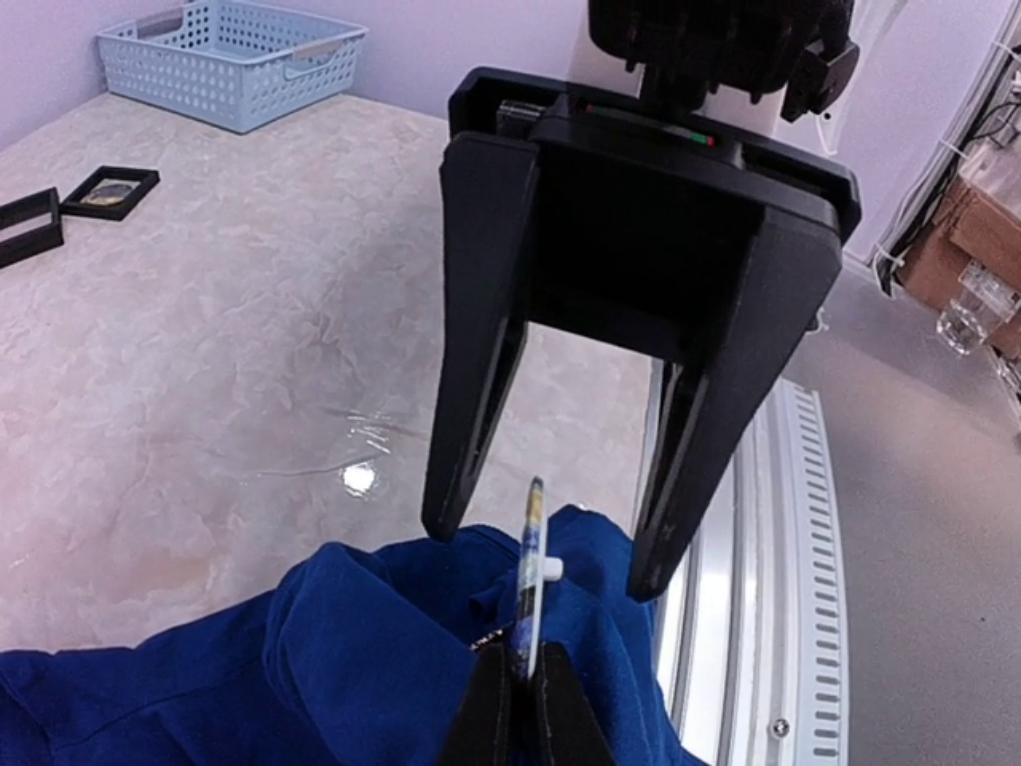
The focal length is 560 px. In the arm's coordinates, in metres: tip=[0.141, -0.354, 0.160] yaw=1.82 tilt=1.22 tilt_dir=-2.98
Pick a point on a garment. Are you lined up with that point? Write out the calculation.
Garment: pixel (211, 698)
Spot straight below the gripper: (511, 668)
Gap right in the picture ~ -0.090 m
Gap up in the picture ~ 0.005 m, after correcting for the viewing angle (in raw pixels, the point is below the landing spot)
Picture right, in the arm's axes = (cos(yaw), sin(yaw)) = (cos(1.82), sin(1.82)) = (-0.247, 0.969)
Picture up, in the arm's axes = (-sin(yaw), cos(yaw)) = (-0.969, -0.247)
Move = gap right * picture right + gap up * picture up = -0.090 * (-0.247, 0.969) + 0.005 * (-0.969, -0.247) = (0.017, -0.088) m
Target = tip + move = (0.141, -0.354) + (0.017, -0.088) = (0.158, -0.442) m
Length of the move = sqrt(0.017**2 + (-0.088)**2) = 0.090 m
Lined up (within 0.02 m)? 0.090 >= 0.02, so no
